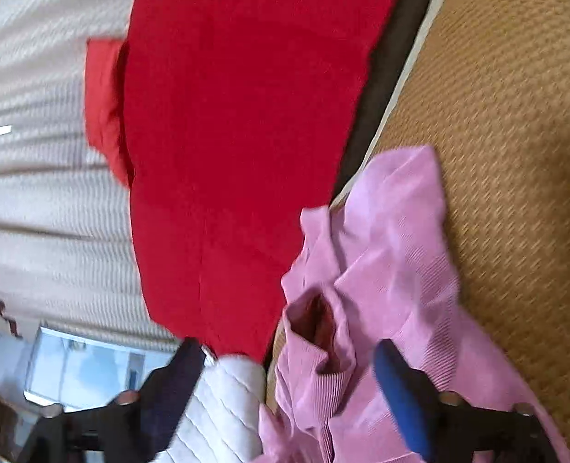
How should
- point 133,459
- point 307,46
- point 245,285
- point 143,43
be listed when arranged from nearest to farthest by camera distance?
point 133,459 < point 307,46 < point 143,43 < point 245,285

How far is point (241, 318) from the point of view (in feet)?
2.471

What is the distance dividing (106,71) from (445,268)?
77.8cm

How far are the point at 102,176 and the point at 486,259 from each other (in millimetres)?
1127

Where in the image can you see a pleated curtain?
(18, 179)

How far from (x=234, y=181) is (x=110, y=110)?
0.405 metres

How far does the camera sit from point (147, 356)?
1.352m

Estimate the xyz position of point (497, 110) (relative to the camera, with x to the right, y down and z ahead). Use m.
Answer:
(0.150, -0.092, 0.146)

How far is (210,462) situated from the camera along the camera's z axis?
2.184 feet

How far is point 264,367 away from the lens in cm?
79.0

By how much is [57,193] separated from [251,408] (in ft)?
3.486

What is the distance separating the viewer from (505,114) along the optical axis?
138mm

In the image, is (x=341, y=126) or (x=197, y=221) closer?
(x=341, y=126)

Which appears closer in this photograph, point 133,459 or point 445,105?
point 133,459

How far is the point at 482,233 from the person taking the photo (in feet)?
0.508

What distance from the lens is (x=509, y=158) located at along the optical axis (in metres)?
0.136

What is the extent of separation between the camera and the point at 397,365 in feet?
0.270

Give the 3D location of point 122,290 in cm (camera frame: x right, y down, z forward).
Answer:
(-80.1, 26.9, 120.4)
